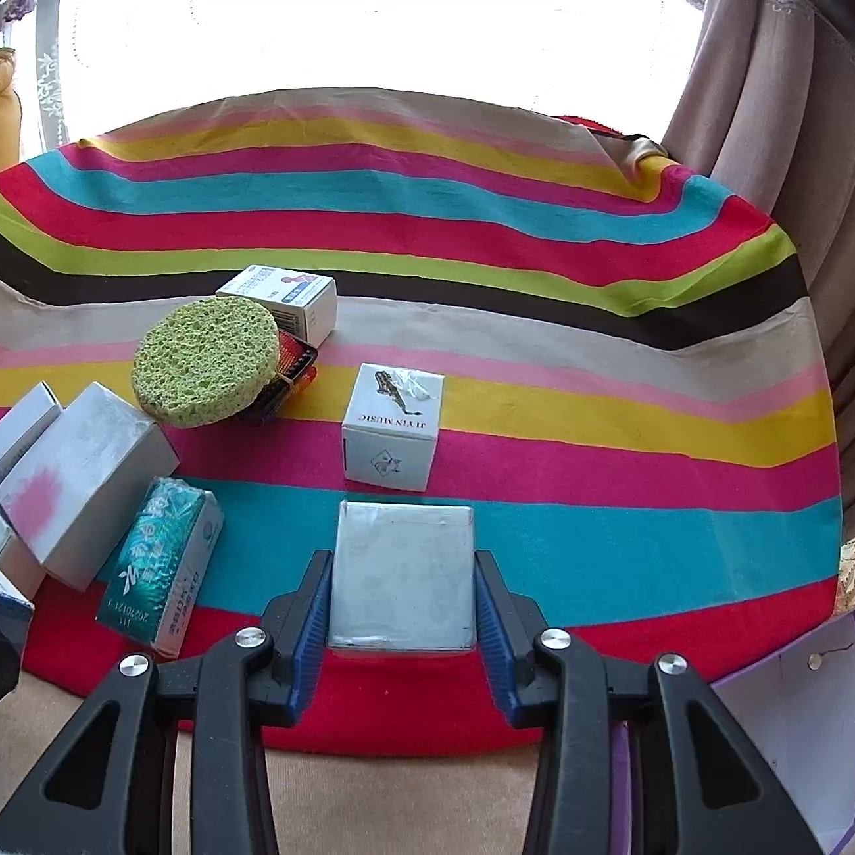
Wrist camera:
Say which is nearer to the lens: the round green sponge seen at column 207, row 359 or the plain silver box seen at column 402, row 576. plain silver box
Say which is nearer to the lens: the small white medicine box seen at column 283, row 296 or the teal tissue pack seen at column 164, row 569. teal tissue pack
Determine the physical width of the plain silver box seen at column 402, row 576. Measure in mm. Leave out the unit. 38
